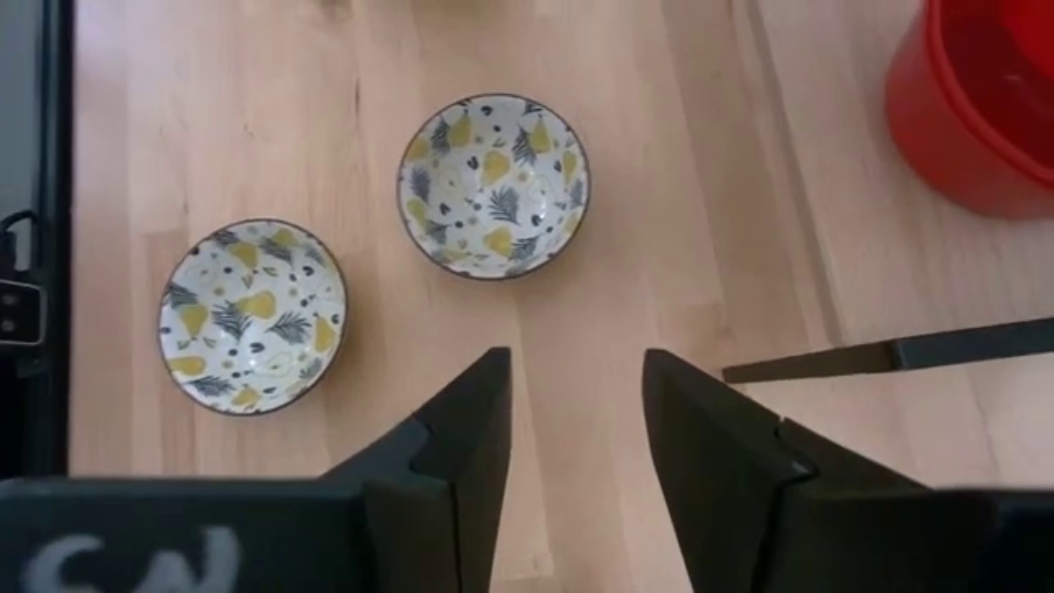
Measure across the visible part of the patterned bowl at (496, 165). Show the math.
Actual span ≈ 12.1 cm
Edges: (399, 186), (588, 186)
Span in the image = 588 - 399 = 189 px
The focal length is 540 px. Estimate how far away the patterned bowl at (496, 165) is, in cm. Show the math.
Distance = focal length × actual span / span in the image = 540 × 12.1 / 189 = 34.6 cm
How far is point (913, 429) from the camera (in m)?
0.347
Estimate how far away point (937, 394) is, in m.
0.349
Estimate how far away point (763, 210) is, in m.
0.379
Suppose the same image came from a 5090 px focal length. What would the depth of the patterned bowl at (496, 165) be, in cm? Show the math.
Distance = focal length × actual span / span in the image = 5090 × 12.1 / 189 = 325.9 cm
